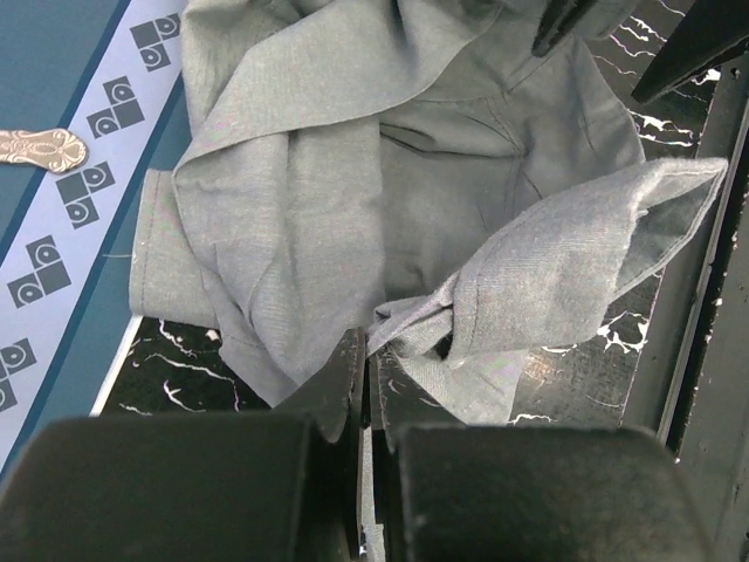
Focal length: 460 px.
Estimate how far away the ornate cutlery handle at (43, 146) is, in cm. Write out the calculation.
Physical size ≈ 2.1 cm
Opposite edges: (43, 131), (43, 168)
Apparent size = 168 - 131 = 37 px
Distance = focal length * physical size / apparent size = 460 * 2.1 / 37 = 26.1 cm
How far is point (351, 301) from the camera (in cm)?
22.8
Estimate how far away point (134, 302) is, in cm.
23.4
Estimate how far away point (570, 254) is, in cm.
11.5
